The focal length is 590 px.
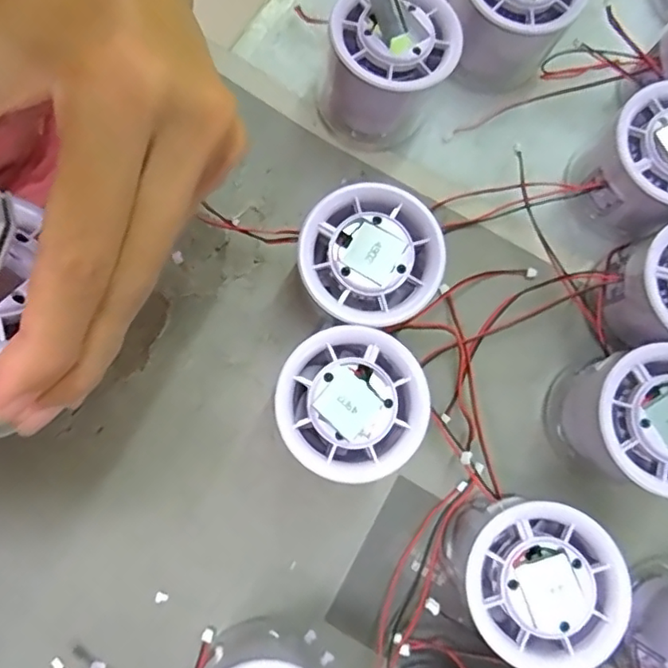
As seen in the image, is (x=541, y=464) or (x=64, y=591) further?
(x=541, y=464)

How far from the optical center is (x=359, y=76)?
0.802 feet

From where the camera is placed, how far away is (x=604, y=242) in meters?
0.303

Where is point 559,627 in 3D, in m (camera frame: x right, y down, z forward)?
(0.079, 0.103, 0.220)

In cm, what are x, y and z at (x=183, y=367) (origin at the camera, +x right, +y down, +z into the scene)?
(-7.0, 1.5, 26.8)

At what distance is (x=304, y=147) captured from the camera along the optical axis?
29.5 centimetres

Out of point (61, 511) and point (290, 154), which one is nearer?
point (61, 511)

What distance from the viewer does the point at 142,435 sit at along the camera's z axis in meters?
0.263

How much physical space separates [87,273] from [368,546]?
0.191 m

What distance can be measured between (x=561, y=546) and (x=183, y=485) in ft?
0.511

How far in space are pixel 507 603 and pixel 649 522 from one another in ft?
0.350

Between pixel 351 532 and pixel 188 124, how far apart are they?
0.196 metres

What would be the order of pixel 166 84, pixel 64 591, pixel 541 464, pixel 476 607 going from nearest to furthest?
1. pixel 166 84
2. pixel 476 607
3. pixel 64 591
4. pixel 541 464

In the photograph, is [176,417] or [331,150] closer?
[176,417]

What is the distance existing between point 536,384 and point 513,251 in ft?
0.214

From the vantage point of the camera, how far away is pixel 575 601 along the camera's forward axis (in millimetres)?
220

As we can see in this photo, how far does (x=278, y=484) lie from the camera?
10.59 inches

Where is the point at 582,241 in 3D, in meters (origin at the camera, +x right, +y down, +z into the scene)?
(0.124, -0.047, 0.305)

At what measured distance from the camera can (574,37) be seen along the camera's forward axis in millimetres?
284

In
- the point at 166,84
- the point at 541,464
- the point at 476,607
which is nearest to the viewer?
the point at 166,84

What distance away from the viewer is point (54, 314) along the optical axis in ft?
0.432

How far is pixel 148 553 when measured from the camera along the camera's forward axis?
25.7 cm
